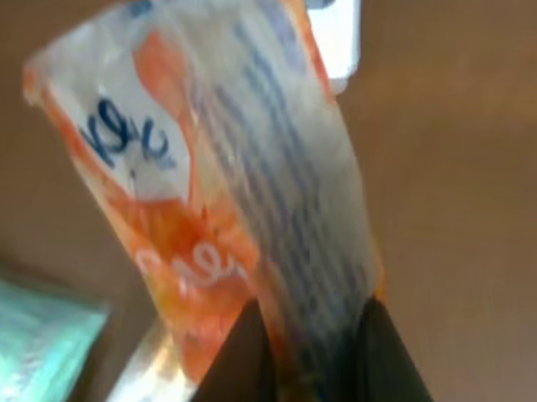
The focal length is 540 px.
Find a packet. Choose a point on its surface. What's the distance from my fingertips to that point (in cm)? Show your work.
Where the fingertips would meet: pixel (303, 331), depth ≈ 9.5 cm
Packet: pixel (180, 89), depth ≈ 7.6 cm
Ahead = object depth − fingertip depth = 7.6 − 9.5 = -1.9 cm
Right of the fingertips ≈ -1.8 cm
Down from the fingertips ≈ -4.1 cm
Distance = √(ahead² + right² + down²) = √((-1.9)² + (-1.8)² + (-4.1)²) = 4.9 cm
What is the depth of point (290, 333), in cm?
7.6
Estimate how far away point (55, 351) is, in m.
0.332
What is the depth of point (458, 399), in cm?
31.4
